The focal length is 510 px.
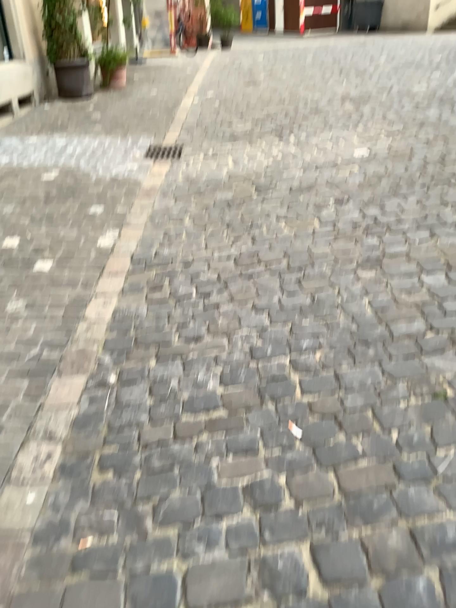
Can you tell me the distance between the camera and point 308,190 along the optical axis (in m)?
3.95

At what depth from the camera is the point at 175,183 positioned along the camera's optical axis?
172 inches

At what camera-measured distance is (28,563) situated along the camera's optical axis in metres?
1.52

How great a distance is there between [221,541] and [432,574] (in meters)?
0.60

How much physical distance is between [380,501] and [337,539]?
0.20 metres

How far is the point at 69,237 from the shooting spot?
135 inches

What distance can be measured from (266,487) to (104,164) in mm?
3934

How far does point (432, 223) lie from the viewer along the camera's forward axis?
3.24 meters

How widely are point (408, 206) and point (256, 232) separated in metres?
1.09

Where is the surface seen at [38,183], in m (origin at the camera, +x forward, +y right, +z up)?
(4.38, -1.66, 1.03)

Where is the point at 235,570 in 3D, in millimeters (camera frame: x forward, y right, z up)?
(1439, 18, -762)

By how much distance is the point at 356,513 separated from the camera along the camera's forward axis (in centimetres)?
156

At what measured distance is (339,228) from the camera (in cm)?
331

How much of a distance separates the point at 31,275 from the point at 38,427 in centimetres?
127

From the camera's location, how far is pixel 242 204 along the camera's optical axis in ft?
12.6

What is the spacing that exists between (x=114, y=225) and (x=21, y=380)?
5.45 feet

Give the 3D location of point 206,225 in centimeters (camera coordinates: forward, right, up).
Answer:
(356, -16, 54)

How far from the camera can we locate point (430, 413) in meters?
1.87
